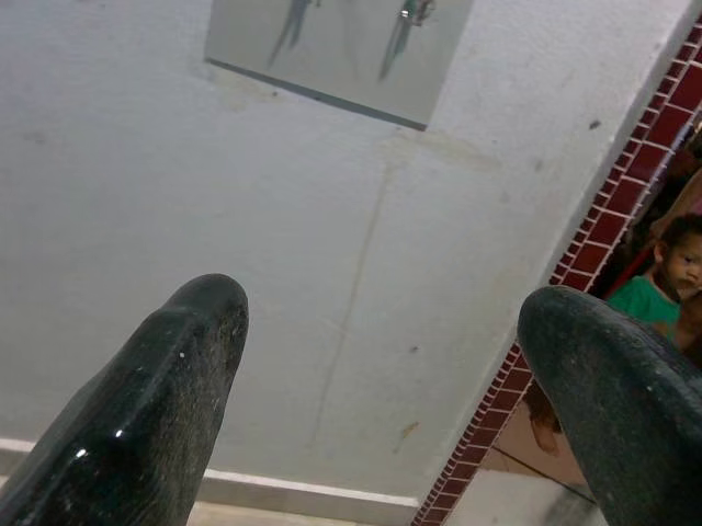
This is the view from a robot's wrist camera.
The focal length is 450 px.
> What distance separates the point at [393, 380] from the camera, in inches?
around 34.1 in
> what depth is the point at [635, 22] at
(in inches)
around 23.7 in
> If I'm looking through this camera, how far away is the point at [512, 95], in inches?
around 24.9 in
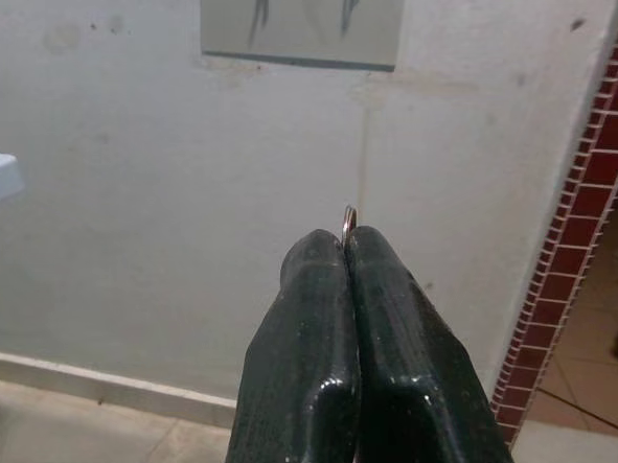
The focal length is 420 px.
> What distance separates the point at [56, 22] from the camera, in inches?
around 28.0 in
> what depth is the point at [499, 160] at
(in inches)
around 26.7 in
> If I'm looking through this camera, how far away is the point at [452, 61], in inches?
around 24.6 in
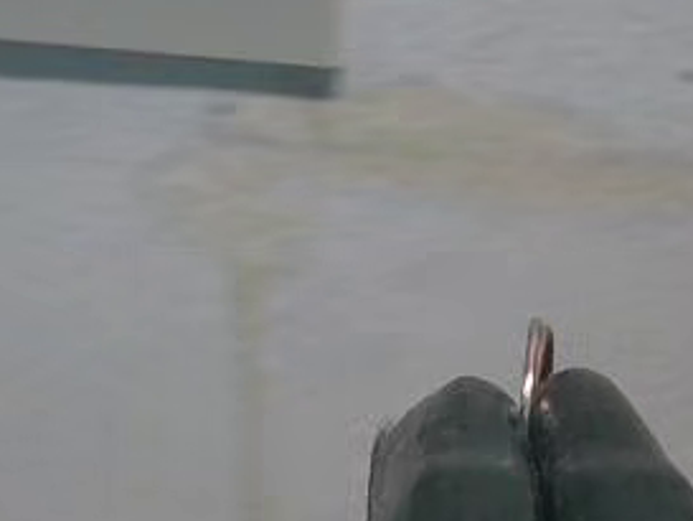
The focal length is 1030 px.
> What distance separates the point at [321, 6] from the camera, in inches?
around 12.1 in
> what depth is the point at [661, 232] at
(in inches)
around 12.2 in
> If I'm looking through this camera, how far away is the point at [234, 390], in inches?
around 14.4 in
